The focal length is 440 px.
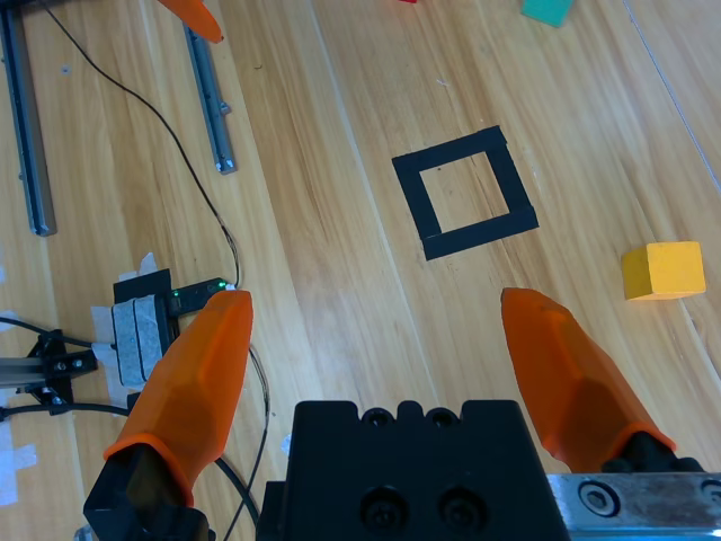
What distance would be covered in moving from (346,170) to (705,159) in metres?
0.316

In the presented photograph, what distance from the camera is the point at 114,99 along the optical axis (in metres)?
0.450

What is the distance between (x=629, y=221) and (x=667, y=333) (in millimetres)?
98

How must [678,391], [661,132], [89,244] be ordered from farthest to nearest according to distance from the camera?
[89,244] → [661,132] → [678,391]

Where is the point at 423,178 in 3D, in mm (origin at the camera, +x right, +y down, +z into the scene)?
(57, -92, 403)

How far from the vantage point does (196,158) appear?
1.407 ft

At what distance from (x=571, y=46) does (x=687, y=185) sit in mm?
165

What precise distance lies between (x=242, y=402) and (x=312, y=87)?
30.4 centimetres

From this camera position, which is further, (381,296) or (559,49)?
(559,49)

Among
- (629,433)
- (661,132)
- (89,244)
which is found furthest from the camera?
(89,244)

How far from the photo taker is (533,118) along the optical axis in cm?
40.4

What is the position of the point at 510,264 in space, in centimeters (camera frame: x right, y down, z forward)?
(13.0, -1.3, 38.2)

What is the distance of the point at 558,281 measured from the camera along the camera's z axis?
0.375 metres

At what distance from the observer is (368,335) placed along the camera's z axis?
1.255 feet

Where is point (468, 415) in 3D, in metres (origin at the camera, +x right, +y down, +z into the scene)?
(0.020, 0.024, 0.080)

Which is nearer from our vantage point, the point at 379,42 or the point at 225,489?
the point at 225,489

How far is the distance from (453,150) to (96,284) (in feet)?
1.174

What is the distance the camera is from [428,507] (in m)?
0.064

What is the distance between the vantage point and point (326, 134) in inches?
16.55

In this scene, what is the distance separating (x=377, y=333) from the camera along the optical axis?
0.382 metres

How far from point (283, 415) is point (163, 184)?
24.8cm

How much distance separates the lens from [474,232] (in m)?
0.390

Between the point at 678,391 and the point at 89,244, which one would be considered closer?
the point at 678,391
